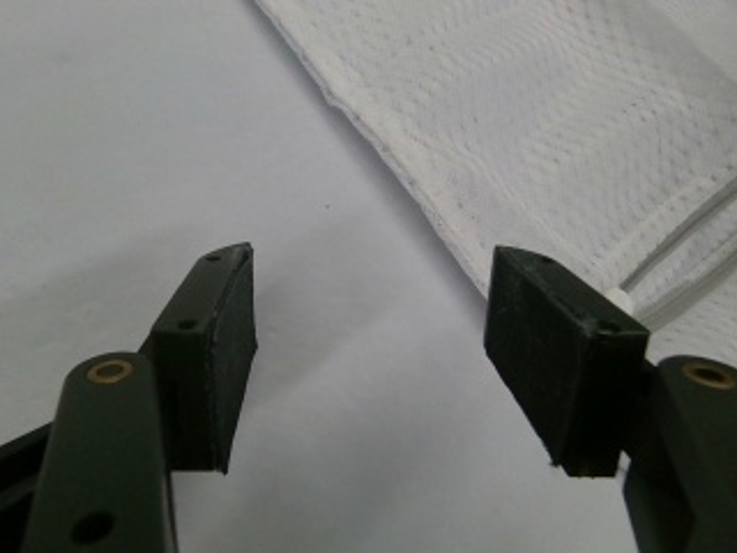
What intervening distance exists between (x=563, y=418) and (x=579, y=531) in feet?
0.302

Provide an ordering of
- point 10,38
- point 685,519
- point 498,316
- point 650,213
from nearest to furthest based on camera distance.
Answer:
point 685,519 → point 498,316 → point 10,38 → point 650,213

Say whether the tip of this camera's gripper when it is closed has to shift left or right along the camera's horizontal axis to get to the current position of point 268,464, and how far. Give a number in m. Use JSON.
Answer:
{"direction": "left", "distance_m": 0.024}

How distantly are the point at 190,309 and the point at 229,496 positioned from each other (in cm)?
6.3

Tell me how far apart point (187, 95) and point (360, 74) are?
56mm

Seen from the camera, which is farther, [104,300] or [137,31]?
[137,31]

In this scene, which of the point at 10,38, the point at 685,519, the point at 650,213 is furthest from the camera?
the point at 650,213

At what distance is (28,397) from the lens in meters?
0.105

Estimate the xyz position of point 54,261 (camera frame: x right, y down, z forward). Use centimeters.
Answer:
(-7.6, -0.4, 11.5)

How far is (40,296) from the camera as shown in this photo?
0.365ft

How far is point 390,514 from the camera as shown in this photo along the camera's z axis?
13.0 cm

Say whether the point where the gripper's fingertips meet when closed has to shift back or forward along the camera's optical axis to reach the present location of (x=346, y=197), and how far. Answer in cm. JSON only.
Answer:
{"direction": "forward", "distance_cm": 3.9}

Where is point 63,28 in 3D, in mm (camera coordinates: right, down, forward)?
(-85, -70, 132)

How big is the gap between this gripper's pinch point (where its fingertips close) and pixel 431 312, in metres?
0.045

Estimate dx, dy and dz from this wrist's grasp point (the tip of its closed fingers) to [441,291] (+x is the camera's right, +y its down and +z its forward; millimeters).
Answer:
(22, 3, 43)

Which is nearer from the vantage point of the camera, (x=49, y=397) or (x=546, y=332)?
(x=546, y=332)

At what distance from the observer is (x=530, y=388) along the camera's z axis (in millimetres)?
90

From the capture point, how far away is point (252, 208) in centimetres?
13.8

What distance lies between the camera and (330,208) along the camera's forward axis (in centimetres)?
14.8

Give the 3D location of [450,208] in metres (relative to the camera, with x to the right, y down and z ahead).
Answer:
(0.025, -0.021, 0.161)

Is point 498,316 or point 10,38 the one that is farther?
point 10,38

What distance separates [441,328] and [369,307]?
0.076 ft

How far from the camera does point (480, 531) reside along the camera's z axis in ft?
0.454

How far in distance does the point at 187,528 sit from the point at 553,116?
0.180 metres

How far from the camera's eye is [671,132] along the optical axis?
0.689ft

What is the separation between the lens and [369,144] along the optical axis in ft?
0.524

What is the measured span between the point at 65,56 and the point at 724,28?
0.293 meters
